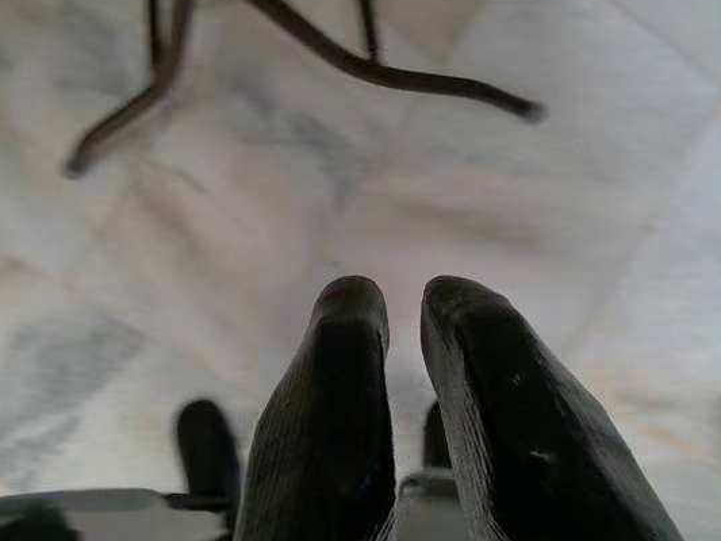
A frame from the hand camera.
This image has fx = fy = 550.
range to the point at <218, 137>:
30 in
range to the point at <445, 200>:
27 in
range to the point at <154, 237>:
29 in
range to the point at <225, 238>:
28 in
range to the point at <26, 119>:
32 in
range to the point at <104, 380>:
27 in
